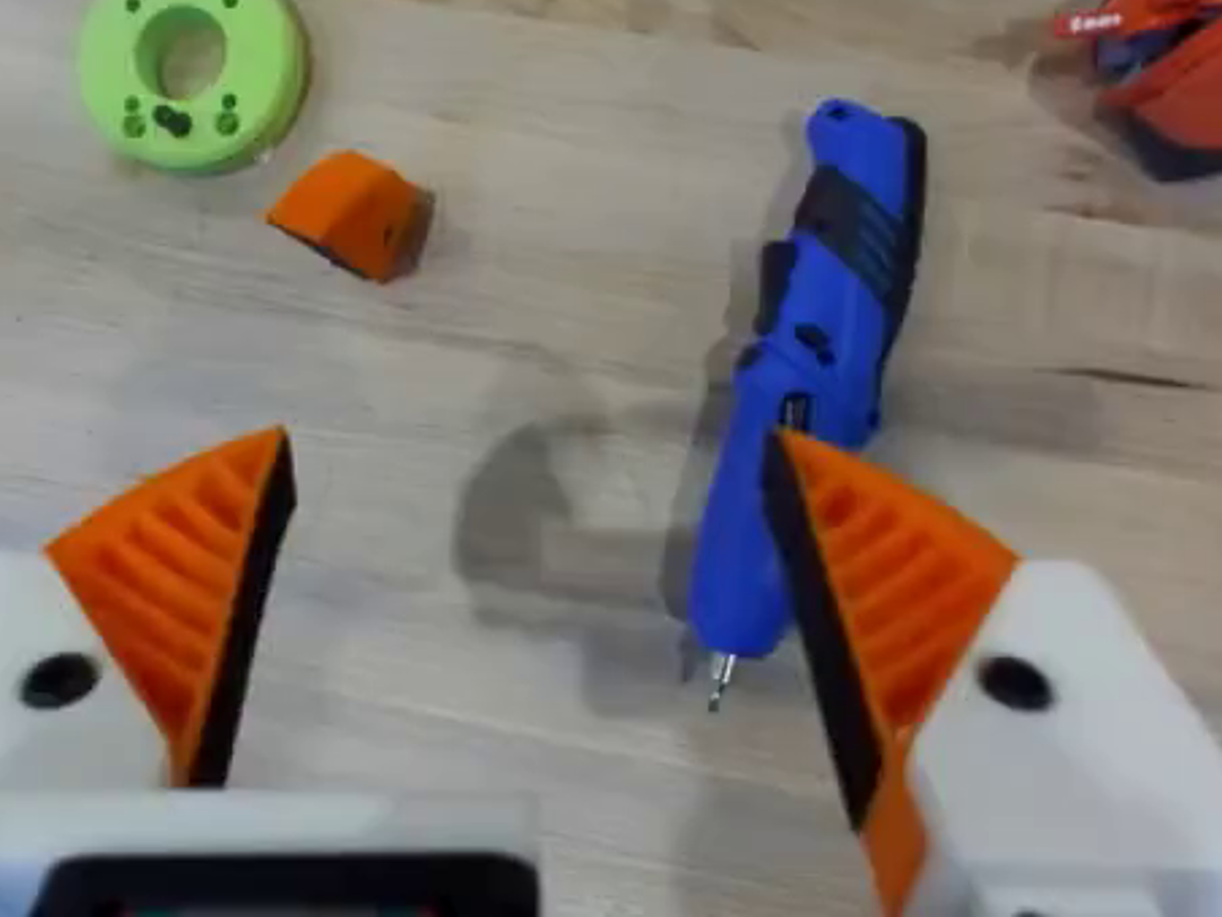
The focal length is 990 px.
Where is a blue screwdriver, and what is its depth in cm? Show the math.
Pixel: (842, 269)
Edge pixels: (736, 394), (878, 429)
Size in the image = √((878 − 736)² + (429 − 394)²) = 146 px
Physical size ≈ 5.3 cm
Depth = focal length × physical size ÷ size in the image = 990 × 5.3 ÷ 146 = 35.9 cm
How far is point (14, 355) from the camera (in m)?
0.414
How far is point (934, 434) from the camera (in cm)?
38.2
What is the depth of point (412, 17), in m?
0.401
